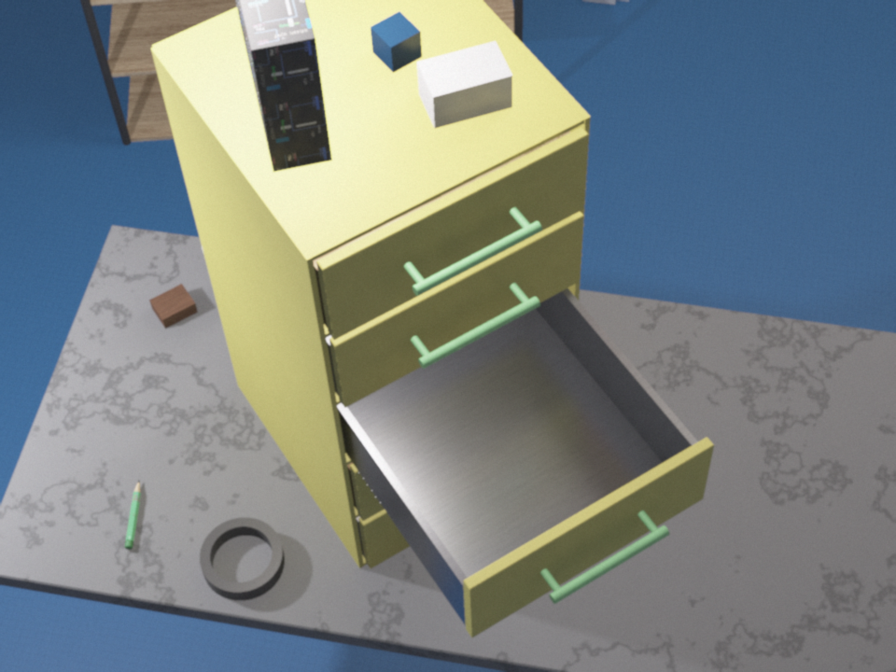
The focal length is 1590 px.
Out of point (264, 412) and the box at pixel (287, 80), closest to the camera is the box at pixel (287, 80).
From the lens, the block at pixel (174, 305) is about 2.16 m away.
Point (106, 171) sits 3.13 m from the camera.
The picture puts point (241, 256) at a depth of 1.69 m.
Looking through the camera, point (63, 21) is about 3.37 m away.
The z-distance from the camera to point (78, 607) is 2.60 m.
In camera coordinates, point (263, 368) has a depth of 1.89 m.
